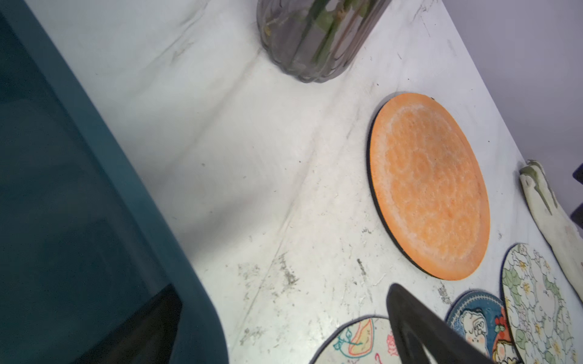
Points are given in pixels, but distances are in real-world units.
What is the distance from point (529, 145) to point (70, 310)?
66.1 cm

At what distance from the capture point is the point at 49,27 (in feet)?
0.446

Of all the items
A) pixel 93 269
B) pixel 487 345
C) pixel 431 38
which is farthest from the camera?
pixel 431 38

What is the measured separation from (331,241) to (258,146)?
101mm

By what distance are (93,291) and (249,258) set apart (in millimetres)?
89

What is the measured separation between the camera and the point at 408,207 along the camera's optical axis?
22.1cm

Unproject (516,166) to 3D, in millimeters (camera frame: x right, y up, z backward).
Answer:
(405, 21, -360)

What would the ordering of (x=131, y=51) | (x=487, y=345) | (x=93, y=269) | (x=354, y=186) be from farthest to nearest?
(x=487, y=345)
(x=354, y=186)
(x=131, y=51)
(x=93, y=269)

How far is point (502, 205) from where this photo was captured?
0.311 metres

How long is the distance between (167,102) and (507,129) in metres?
0.548

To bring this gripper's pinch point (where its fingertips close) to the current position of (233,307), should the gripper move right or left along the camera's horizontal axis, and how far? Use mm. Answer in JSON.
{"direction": "left", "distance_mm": 38}

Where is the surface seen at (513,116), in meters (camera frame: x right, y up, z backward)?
(0.439, 0.115, -0.396)

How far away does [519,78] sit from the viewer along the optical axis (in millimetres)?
377

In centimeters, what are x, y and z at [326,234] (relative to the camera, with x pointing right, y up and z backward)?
(3.4, -4.6, -18.1)

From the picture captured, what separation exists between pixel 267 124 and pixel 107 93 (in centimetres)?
11.4

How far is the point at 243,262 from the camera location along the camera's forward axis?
0.488ft

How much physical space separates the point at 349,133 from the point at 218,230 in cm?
15.8

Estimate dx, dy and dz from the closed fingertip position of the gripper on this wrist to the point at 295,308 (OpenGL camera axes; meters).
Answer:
(0.006, -0.042, -0.061)

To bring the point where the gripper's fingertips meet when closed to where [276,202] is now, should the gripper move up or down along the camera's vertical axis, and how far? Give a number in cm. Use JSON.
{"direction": "up", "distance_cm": 3.2}

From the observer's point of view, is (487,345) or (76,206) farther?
(487,345)

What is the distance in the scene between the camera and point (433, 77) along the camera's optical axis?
31.0 cm

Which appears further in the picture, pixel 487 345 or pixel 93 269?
pixel 487 345

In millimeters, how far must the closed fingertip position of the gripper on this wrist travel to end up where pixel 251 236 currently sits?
67

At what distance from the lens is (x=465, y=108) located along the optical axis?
33.2cm

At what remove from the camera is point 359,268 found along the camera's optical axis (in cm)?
18.6

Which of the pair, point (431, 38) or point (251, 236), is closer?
point (251, 236)

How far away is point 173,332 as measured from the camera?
87 millimetres
